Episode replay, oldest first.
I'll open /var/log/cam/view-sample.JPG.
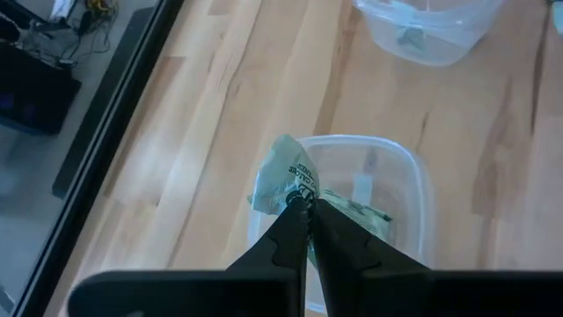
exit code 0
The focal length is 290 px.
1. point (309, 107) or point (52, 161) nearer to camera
point (309, 107)
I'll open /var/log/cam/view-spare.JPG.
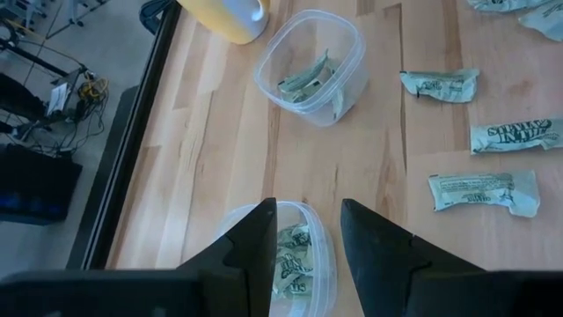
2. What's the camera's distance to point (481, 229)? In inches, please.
about 7.1 in
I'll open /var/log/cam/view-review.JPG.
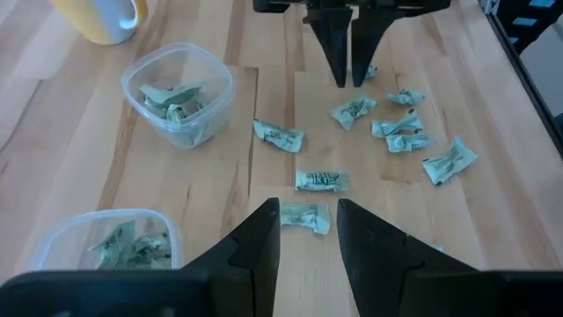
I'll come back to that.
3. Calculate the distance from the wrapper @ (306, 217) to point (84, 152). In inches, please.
about 8.5 in
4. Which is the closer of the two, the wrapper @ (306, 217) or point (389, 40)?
the wrapper @ (306, 217)
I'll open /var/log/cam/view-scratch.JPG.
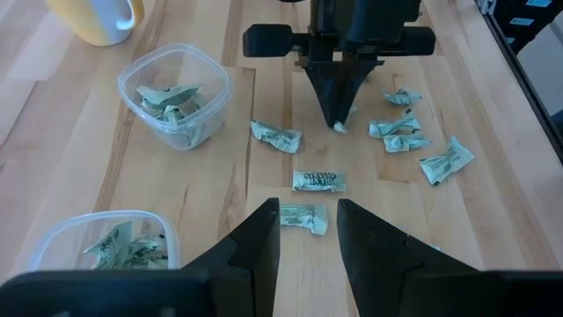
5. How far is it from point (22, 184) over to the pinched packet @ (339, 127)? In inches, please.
about 11.9 in
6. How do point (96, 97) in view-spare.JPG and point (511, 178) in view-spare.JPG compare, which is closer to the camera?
point (511, 178) in view-spare.JPG
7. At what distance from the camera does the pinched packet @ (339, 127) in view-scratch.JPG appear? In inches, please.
about 12.1 in
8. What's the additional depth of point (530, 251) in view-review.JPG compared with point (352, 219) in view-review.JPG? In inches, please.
about 7.2 in
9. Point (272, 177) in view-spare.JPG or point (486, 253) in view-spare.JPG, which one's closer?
point (486, 253) in view-spare.JPG
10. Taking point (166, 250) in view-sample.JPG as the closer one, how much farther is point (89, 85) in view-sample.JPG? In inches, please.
about 76.1 in
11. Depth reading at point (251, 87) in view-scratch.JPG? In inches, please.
about 13.0 in
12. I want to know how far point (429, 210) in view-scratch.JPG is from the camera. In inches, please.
about 11.0 in
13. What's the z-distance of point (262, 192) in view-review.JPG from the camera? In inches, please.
about 10.6 in
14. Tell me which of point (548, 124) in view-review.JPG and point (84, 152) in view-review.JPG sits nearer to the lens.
point (84, 152) in view-review.JPG
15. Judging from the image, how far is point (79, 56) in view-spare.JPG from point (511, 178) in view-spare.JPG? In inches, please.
about 162.6 in
